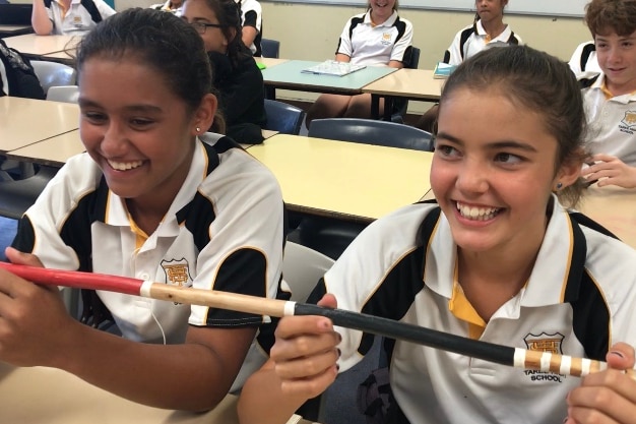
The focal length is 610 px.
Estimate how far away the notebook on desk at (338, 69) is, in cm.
364.3
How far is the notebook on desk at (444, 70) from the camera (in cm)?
353.4
